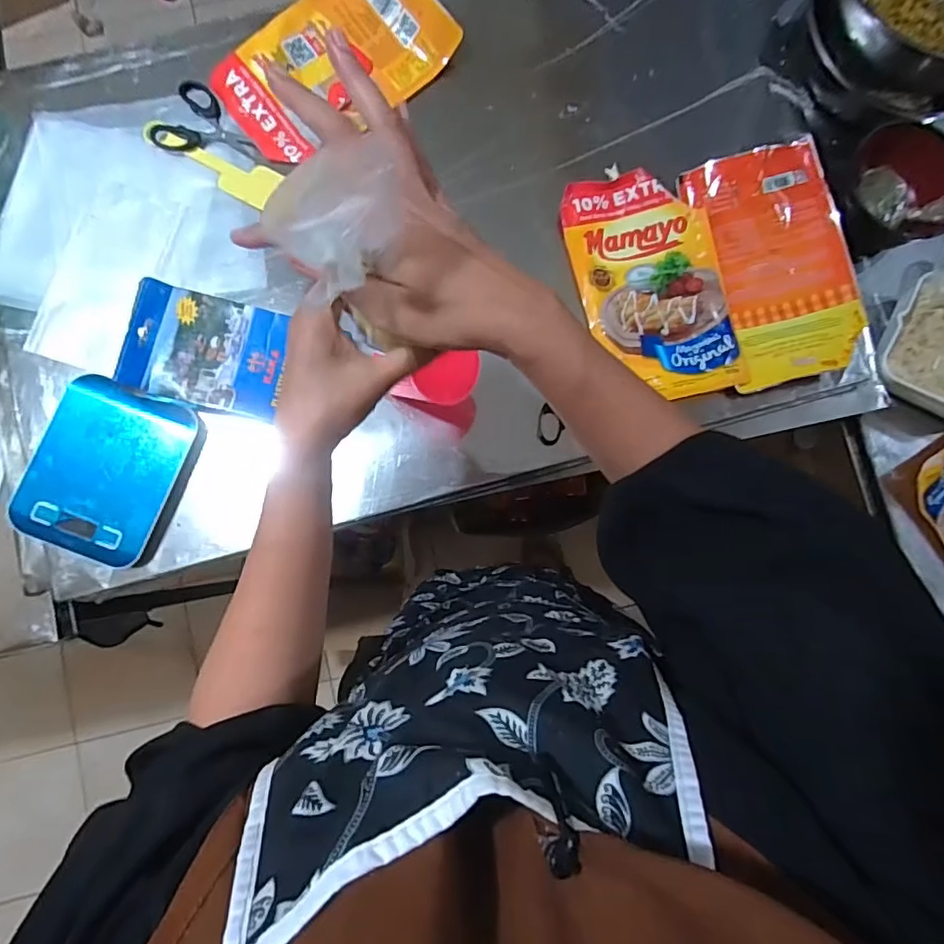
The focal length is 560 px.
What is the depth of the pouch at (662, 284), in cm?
60.6
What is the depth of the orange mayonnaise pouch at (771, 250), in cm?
60.0
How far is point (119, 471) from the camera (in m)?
0.56
